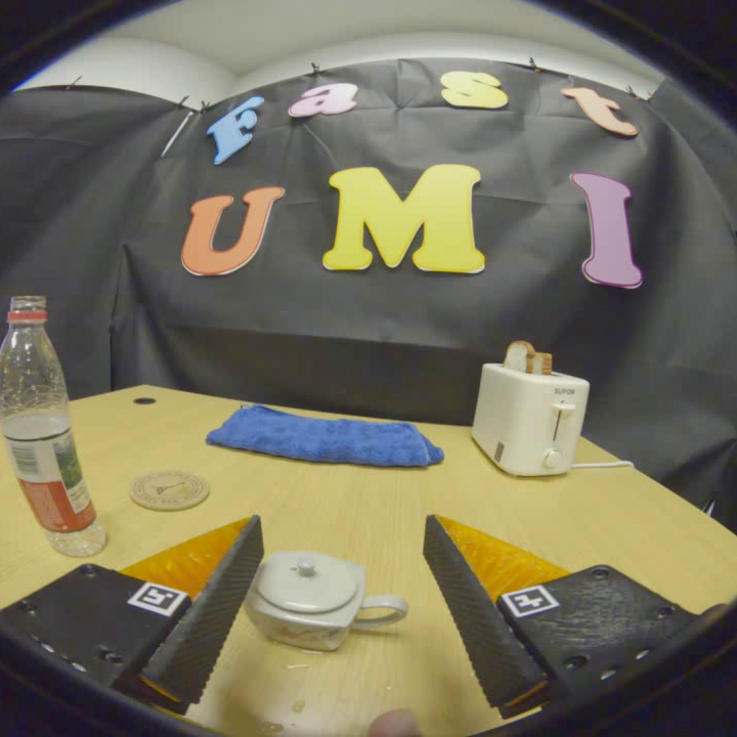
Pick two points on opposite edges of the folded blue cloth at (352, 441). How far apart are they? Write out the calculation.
True span ≈ 35.7 cm
Opposite edges: (221, 425), (442, 452)
Apparent span = √((442 − 221)² + (452 − 425)²) = 223 px
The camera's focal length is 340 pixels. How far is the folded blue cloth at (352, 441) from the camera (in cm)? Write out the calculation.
Distance = focal length × true span ÷ apparent span = 340 × 35.7 ÷ 223 = 54.4 cm
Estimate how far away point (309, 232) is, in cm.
77.1
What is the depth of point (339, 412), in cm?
82.6
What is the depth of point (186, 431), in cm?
54.0
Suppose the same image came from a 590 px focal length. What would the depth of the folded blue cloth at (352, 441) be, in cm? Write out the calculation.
Distance = focal length × true span ÷ apparent span = 590 × 35.7 ÷ 223 = 94.5 cm
